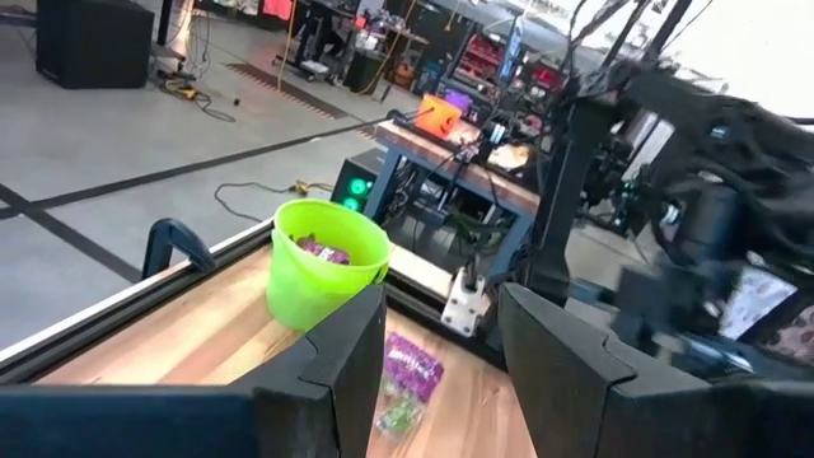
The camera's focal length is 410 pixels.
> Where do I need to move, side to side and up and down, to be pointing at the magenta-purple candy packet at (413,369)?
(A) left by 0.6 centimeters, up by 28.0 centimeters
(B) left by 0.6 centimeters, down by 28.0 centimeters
(B)
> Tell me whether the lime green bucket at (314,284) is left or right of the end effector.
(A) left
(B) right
(A)
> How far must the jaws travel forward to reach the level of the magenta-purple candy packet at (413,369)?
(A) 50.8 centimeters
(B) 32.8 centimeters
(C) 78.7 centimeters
(B)
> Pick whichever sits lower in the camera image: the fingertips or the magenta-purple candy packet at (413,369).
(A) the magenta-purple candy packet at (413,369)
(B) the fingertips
(A)
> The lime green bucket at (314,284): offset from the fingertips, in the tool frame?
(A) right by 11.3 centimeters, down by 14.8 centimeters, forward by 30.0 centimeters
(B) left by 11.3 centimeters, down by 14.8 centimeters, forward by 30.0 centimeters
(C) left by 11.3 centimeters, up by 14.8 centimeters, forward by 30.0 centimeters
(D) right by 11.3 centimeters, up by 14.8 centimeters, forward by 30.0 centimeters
(B)
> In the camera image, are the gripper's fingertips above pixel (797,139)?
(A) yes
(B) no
(B)
